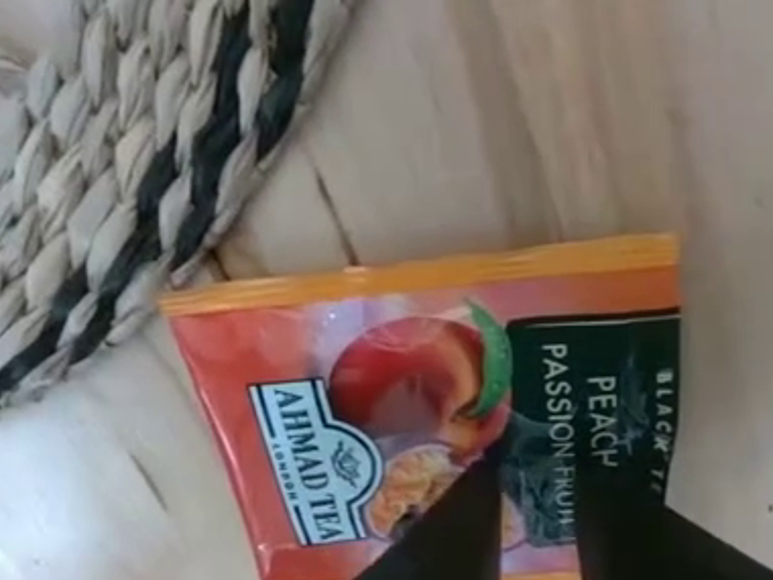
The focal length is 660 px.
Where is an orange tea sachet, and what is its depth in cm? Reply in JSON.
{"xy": [371, 367], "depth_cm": 8.9}
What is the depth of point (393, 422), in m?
0.09
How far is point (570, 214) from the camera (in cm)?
8.6
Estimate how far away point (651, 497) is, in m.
0.09
